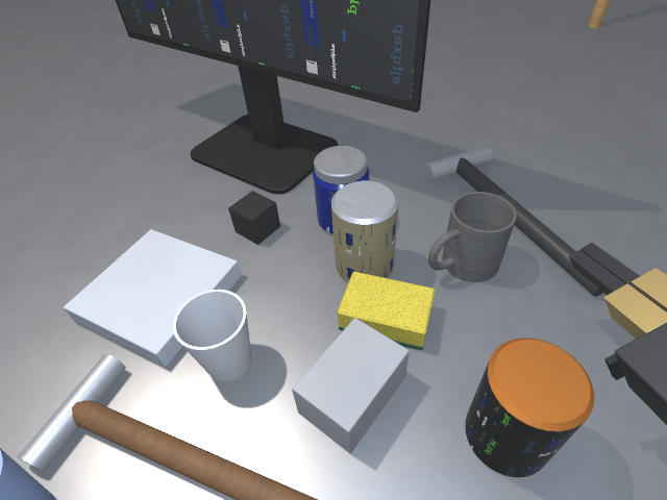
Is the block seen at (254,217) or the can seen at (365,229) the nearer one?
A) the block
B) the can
B
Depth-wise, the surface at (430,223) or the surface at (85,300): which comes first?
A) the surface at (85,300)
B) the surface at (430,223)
A
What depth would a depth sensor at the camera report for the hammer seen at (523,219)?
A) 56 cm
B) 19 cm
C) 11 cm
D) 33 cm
A
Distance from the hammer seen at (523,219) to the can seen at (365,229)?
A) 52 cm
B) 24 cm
B
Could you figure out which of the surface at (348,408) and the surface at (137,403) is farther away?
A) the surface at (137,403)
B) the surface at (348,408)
A
